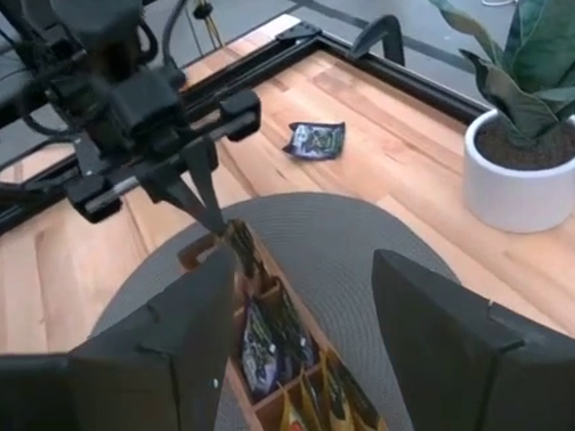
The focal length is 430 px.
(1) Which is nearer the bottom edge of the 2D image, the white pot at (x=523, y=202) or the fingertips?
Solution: The fingertips
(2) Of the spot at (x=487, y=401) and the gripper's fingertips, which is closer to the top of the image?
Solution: The gripper's fingertips
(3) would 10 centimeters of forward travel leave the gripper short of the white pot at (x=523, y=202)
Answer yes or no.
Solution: Yes
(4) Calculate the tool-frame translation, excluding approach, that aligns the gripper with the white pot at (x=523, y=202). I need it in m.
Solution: 0.205 meters to the right and 0.077 meters down
